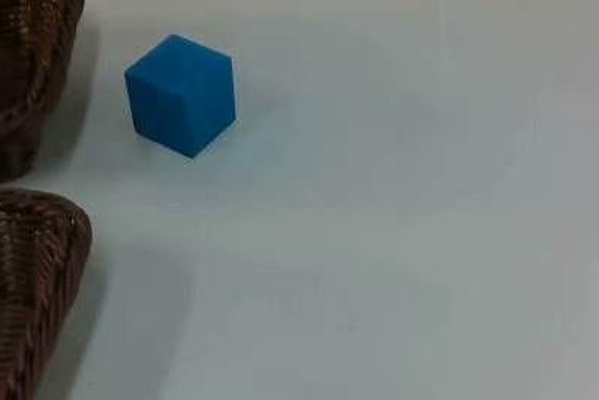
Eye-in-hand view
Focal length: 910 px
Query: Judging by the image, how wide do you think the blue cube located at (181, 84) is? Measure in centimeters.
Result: 7.6
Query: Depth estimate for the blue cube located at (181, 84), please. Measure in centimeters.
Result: 55.6
